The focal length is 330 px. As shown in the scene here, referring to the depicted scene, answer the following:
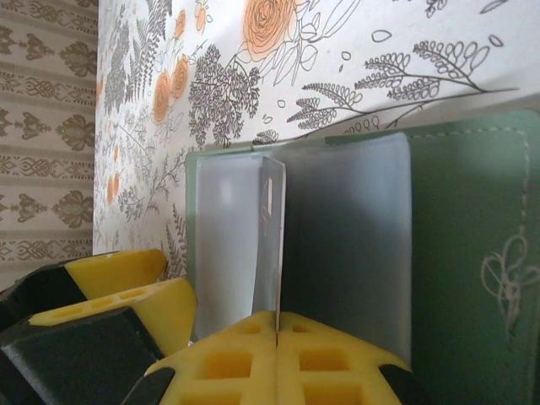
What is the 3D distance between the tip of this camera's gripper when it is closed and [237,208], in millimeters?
60

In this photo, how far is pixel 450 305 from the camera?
77 millimetres

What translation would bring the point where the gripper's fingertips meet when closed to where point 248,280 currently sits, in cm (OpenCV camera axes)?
(-1.1, -0.4, 4.2)

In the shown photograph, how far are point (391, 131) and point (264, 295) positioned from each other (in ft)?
0.22

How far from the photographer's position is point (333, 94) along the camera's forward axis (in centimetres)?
10.9

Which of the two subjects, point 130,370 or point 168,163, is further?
point 168,163

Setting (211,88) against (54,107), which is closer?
(211,88)

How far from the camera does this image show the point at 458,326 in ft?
0.25

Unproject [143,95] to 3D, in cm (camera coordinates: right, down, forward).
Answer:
(-12.0, -9.9, 30.5)

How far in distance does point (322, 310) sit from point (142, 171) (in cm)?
24.7

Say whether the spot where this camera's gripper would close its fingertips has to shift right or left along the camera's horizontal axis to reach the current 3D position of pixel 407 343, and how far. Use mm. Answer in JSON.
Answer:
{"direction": "right", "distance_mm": 32}

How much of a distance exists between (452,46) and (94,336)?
0.452ft

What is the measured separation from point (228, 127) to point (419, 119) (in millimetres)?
105

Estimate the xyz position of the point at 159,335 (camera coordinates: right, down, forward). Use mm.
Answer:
(-43, 51, 126)

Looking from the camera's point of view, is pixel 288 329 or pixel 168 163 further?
pixel 168 163

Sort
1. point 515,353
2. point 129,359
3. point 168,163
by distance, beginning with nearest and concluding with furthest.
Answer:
point 515,353 < point 129,359 < point 168,163

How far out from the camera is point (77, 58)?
61.3 cm

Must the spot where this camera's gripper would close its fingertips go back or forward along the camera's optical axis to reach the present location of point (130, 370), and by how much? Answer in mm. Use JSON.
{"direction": "forward", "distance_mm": 24}

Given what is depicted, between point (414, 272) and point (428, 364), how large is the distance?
0.02 meters

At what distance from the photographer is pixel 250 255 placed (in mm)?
134

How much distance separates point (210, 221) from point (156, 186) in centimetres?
12.1

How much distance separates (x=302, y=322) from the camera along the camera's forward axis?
0.270 feet

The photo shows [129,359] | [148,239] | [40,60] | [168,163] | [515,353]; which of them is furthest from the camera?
[40,60]

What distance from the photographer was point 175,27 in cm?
23.8

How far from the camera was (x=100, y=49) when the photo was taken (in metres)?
0.54

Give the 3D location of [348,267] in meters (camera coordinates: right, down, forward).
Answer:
(0.022, 0.018, 0.094)

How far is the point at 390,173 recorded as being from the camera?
0.08 m
